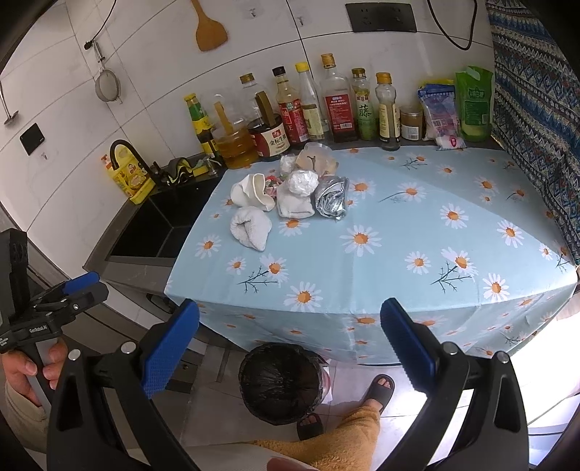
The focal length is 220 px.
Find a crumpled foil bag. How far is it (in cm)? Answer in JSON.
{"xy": [332, 201], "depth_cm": 36.6}
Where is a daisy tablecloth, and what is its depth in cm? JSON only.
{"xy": [381, 253], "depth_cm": 31.9}
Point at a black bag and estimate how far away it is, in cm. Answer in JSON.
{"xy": [281, 384], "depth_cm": 62.2}
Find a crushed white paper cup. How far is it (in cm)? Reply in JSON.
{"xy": [253, 191], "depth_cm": 42.3}
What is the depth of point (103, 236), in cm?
62.6
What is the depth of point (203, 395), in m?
0.981
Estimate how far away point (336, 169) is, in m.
0.443
